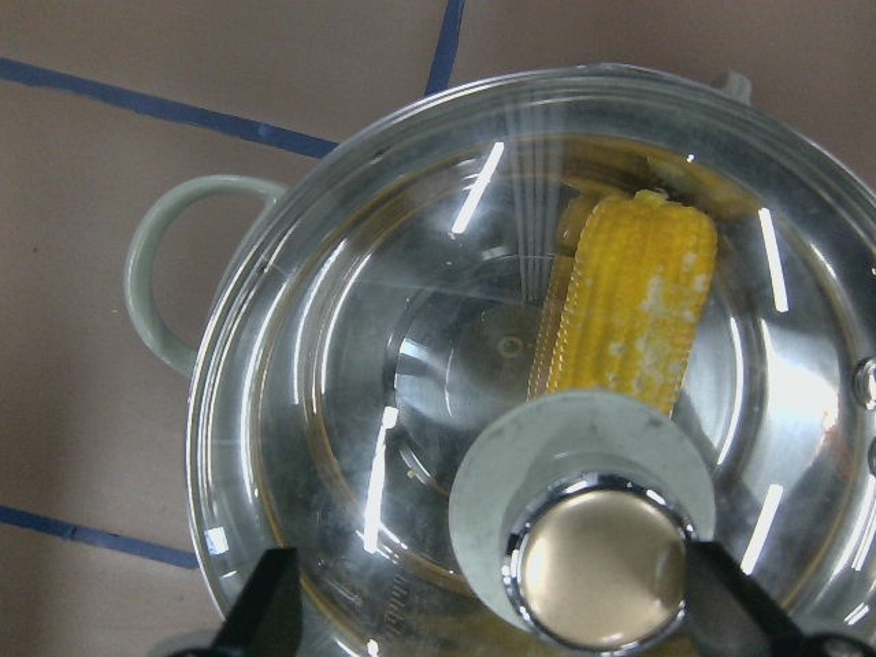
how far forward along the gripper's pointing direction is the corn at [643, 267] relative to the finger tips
77 mm
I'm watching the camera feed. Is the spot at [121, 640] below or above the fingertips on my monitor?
Below
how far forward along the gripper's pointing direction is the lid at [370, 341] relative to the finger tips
122 mm
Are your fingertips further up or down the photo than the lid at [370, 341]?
Down
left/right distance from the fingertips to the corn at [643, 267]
Right 61 mm
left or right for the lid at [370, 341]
Left
